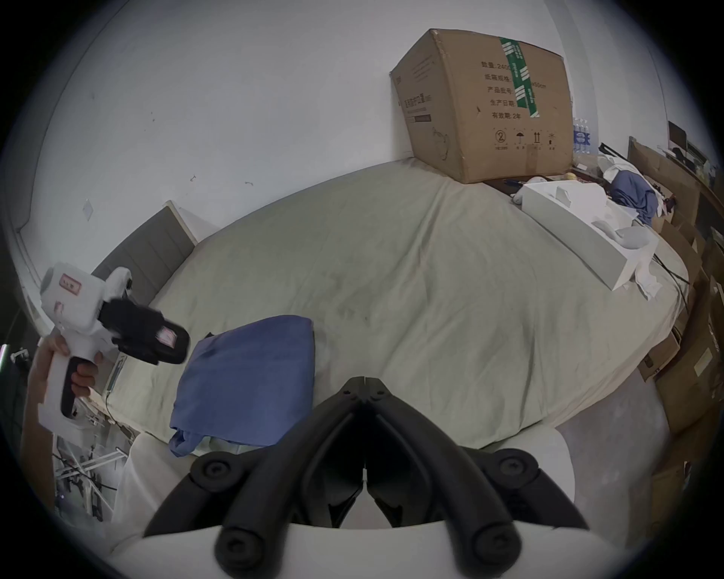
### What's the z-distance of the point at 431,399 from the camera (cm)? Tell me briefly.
Approximately 19.2 centimeters.

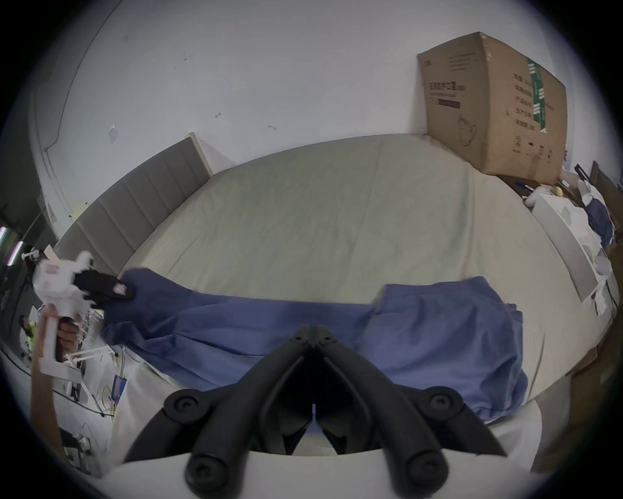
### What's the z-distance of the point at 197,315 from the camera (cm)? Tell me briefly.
Approximately 25.0 centimeters.

